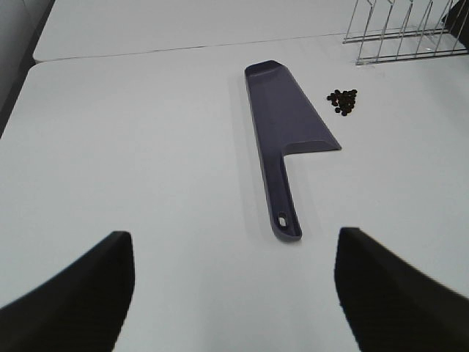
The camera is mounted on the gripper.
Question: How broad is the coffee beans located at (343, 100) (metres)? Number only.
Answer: 0.036

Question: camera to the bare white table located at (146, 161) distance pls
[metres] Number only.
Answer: 0.491

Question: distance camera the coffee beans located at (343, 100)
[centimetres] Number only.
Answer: 56.6

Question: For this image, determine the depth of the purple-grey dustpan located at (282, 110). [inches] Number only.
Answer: 21.7

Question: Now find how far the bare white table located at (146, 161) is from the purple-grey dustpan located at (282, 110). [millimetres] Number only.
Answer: 216

